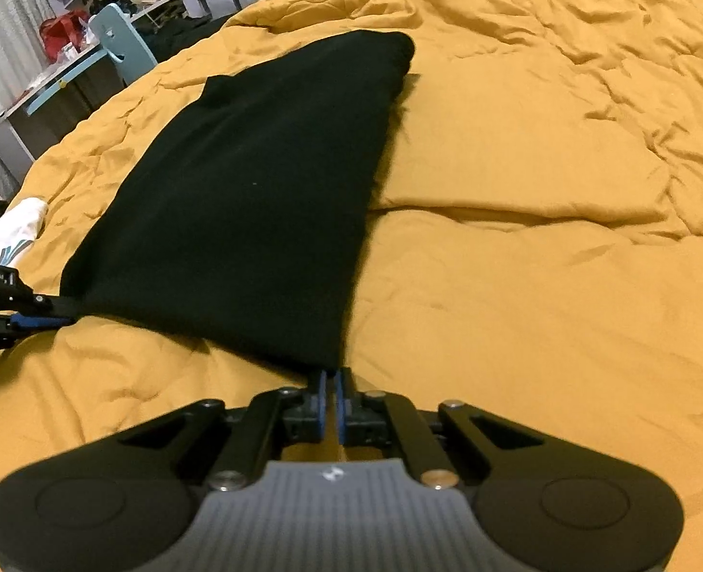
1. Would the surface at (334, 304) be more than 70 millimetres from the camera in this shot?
Yes.
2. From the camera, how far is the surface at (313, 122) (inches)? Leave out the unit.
9.0
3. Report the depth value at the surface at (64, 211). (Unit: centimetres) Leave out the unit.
33.3
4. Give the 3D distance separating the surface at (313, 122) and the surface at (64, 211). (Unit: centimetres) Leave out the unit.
34.3
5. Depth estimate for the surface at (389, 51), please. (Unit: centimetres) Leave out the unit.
26.8
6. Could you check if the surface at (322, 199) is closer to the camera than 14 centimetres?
No.
